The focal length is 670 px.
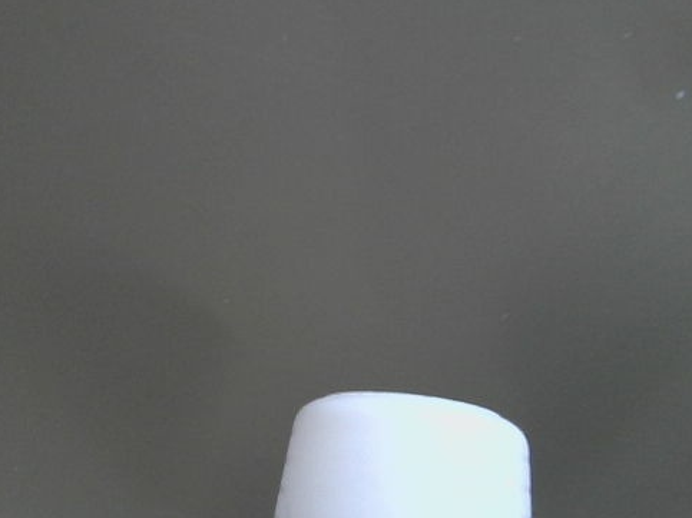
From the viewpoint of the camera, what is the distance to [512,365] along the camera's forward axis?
0.29 m

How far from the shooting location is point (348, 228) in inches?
10.66

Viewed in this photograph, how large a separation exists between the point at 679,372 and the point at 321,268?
0.17m

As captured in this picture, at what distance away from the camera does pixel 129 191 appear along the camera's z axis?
0.828ft

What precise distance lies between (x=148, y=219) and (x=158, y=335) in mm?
45

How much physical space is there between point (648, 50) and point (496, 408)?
0.17m

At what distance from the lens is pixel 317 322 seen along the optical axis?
271 mm

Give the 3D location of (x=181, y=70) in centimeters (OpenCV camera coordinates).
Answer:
(-6.2, -7.1, 25.3)

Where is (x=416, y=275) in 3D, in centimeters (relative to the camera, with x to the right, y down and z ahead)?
(2.9, 0.7, 27.8)

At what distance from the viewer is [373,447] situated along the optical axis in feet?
0.45

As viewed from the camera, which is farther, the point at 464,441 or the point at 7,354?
the point at 7,354

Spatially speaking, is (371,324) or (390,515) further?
(371,324)

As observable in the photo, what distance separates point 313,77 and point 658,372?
20.3 centimetres

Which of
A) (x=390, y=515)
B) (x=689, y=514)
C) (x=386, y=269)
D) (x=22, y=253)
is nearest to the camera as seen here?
(x=390, y=515)

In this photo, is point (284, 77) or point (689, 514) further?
point (689, 514)

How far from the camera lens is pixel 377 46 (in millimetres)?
268

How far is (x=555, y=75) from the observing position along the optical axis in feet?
0.93

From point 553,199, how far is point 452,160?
0.05m

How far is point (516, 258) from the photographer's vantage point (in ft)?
0.94

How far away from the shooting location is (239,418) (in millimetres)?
267

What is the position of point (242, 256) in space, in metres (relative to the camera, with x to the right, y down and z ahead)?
(-0.041, -0.001, 0.263)

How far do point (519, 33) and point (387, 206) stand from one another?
90 millimetres

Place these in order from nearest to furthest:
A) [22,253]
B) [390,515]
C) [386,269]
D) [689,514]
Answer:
[390,515] < [22,253] < [386,269] < [689,514]
